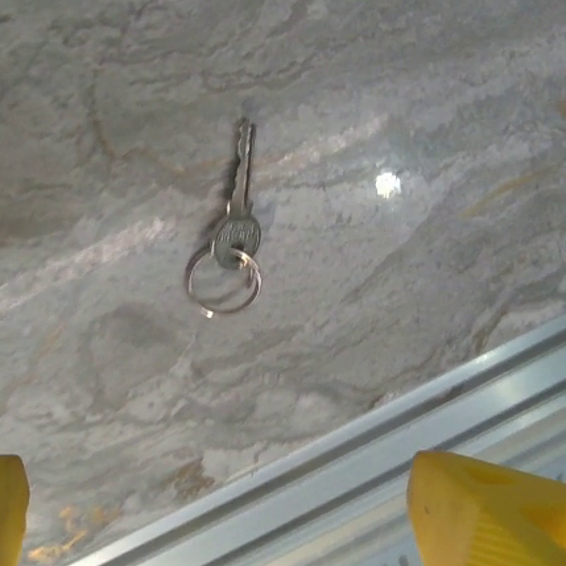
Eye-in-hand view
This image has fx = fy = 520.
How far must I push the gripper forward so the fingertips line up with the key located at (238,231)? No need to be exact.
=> about 0.07m
